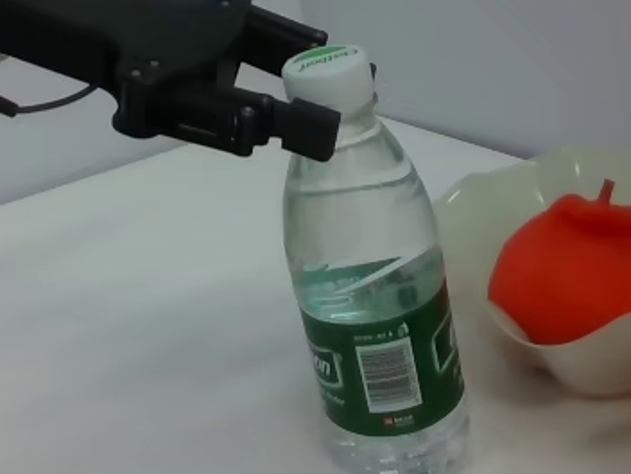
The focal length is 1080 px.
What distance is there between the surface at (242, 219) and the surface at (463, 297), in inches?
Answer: 11.1
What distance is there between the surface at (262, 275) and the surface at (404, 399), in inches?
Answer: 9.8
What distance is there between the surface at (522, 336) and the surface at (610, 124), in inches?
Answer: 11.0
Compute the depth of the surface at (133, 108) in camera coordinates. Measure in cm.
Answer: 37.3
